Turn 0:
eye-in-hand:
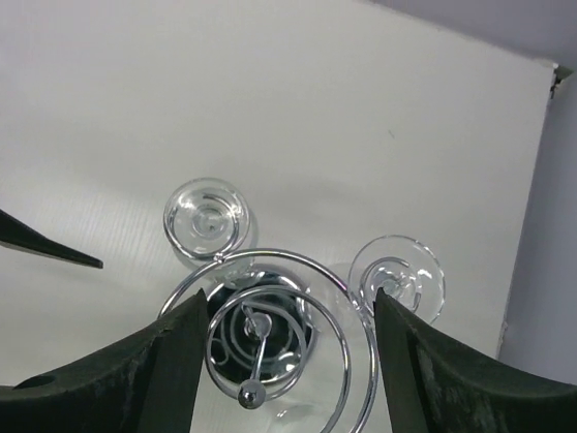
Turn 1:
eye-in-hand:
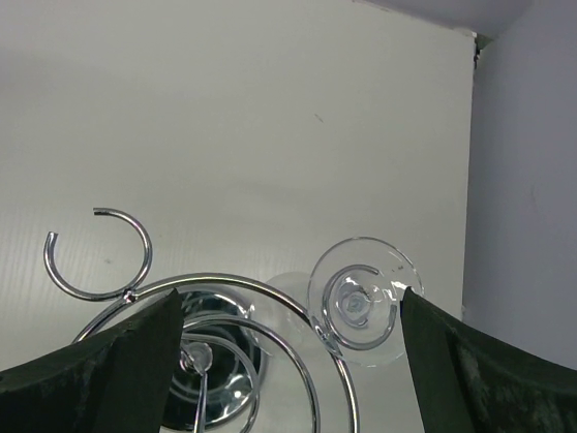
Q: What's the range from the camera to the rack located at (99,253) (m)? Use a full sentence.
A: From where the picture was taken, the rack located at (99,253) is about 0.41 metres away.
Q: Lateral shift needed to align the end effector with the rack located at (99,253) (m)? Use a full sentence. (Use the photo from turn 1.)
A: Laterally, the rack located at (99,253) lies away from the gripper tips by 0.20 metres to the left.
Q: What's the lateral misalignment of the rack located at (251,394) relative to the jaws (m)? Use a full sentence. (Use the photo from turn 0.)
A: Lining my fingers up with the rack located at (251,394) takes a sideways move of 0.02 metres to the left.
